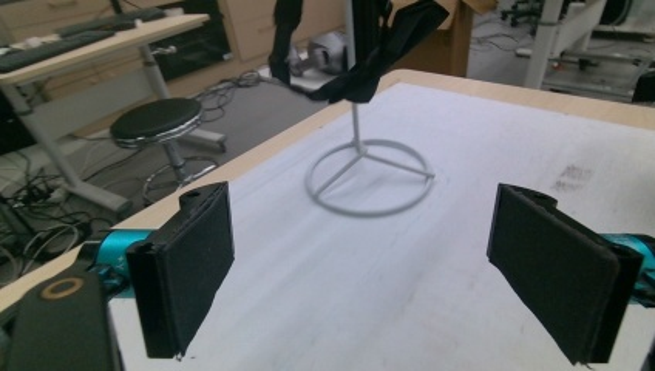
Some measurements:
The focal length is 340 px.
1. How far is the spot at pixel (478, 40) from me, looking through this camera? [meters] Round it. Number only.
2.89
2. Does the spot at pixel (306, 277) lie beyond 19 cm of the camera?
Yes
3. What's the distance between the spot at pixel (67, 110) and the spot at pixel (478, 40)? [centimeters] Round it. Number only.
298
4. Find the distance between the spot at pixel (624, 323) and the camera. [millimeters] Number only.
213
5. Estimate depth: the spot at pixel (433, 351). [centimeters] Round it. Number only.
21
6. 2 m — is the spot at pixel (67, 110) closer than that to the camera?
Yes
